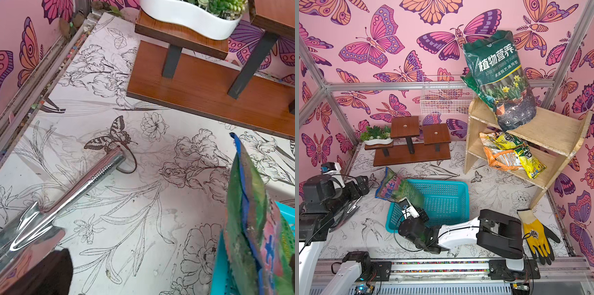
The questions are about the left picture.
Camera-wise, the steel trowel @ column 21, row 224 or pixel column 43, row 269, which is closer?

Pixel column 43, row 269

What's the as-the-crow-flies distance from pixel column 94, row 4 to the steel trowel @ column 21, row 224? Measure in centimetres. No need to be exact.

49 centimetres

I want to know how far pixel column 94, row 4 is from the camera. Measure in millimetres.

583 millimetres

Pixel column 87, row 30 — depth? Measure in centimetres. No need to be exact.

54 centimetres

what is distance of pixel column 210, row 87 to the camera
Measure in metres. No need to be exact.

0.49 metres

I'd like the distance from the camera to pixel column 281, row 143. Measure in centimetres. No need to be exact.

48 centimetres

